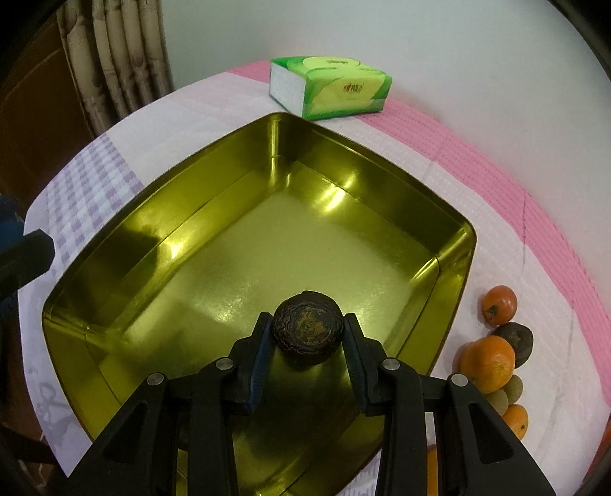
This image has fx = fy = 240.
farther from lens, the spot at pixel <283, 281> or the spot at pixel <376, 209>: the spot at pixel <376, 209>
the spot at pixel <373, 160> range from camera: 149 millimeters
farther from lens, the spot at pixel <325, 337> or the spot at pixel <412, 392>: the spot at pixel <325, 337>
